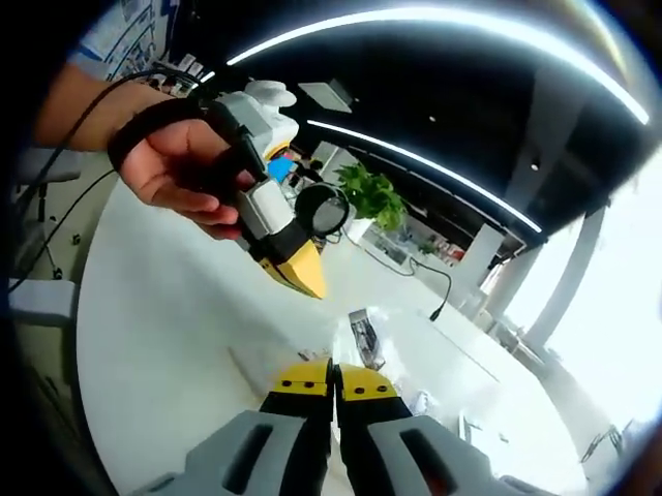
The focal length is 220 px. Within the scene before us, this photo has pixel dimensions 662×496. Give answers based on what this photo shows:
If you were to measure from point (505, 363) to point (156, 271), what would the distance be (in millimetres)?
869

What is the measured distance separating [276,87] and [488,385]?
21.15 inches

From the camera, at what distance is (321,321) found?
0.234 metres

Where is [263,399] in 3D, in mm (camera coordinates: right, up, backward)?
(-50, -91, -109)

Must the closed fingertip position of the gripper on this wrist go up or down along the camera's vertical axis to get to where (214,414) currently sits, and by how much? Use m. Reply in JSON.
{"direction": "down", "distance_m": 0.032}

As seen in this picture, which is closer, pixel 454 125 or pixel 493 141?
pixel 493 141

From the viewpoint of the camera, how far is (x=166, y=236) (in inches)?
7.16

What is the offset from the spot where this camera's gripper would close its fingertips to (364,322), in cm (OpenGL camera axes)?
(0.6, 0.0, -4.4)

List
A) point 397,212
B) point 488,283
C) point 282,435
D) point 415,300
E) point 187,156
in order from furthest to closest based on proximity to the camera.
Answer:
point 488,283 → point 397,212 → point 415,300 → point 187,156 → point 282,435

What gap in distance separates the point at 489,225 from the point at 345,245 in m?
5.036

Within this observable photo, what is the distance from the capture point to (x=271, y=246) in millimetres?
138

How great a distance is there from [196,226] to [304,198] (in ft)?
0.579

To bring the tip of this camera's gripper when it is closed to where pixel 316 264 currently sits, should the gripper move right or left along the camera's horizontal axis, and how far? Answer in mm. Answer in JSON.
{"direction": "left", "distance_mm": 31}

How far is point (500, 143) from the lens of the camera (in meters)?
2.004

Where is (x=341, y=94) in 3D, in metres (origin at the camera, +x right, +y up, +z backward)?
(-0.019, 2.849, -3.129)

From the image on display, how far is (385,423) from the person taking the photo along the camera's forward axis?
5.2cm

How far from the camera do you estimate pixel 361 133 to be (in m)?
4.217

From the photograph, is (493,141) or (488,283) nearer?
(493,141)

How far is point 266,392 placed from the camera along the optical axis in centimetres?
11.6

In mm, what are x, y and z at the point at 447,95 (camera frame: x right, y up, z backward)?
(1280, 1957, -1928)

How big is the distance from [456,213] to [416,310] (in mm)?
4972

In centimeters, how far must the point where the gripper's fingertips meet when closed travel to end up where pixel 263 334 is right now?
8.7

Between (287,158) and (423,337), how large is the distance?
61.8cm

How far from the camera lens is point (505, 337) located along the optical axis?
1609mm

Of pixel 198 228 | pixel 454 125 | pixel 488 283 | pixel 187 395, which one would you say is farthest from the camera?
pixel 488 283

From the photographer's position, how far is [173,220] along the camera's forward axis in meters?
0.213

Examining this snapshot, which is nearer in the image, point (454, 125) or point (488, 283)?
point (454, 125)
